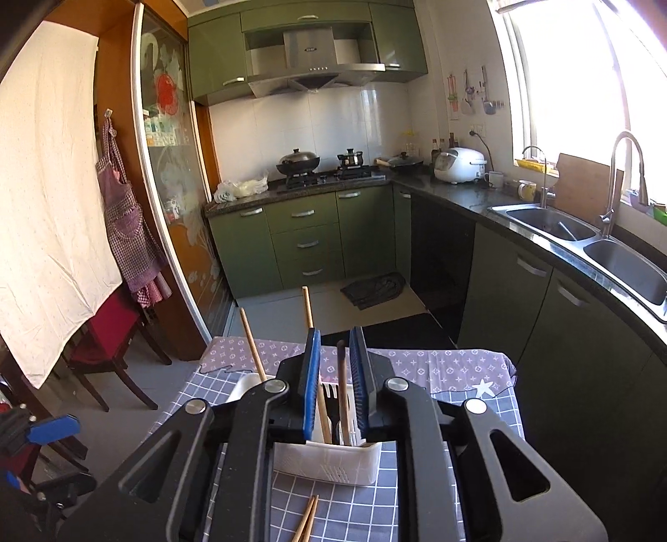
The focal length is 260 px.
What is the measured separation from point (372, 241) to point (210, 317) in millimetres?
1196

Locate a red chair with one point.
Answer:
[109,334]

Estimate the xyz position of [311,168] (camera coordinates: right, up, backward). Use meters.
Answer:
(-0.139, 0.750, -1.700)

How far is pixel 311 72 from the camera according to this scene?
1278 mm

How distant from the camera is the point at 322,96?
1726 millimetres

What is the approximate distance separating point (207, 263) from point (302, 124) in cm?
130.5

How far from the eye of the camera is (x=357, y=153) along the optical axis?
173.0 cm

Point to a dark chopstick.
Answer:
(342,388)

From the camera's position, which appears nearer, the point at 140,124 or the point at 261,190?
the point at 140,124

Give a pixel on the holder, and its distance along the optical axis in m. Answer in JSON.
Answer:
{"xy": [329, 459], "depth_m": 0.180}

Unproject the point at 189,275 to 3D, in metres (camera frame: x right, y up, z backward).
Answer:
(-0.757, -0.003, -1.230)

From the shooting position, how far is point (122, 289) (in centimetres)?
105.8

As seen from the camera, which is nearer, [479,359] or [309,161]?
[479,359]

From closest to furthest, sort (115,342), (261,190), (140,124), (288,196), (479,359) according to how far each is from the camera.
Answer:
1. (479,359)
2. (140,124)
3. (115,342)
4. (288,196)
5. (261,190)

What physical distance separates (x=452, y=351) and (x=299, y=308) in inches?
58.16

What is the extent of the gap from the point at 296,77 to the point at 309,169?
689mm

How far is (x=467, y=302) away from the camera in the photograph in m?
1.029

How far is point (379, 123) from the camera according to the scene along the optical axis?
6.206 ft

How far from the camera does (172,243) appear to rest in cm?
108.9

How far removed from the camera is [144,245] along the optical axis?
0.984 meters

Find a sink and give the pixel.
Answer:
[584,234]
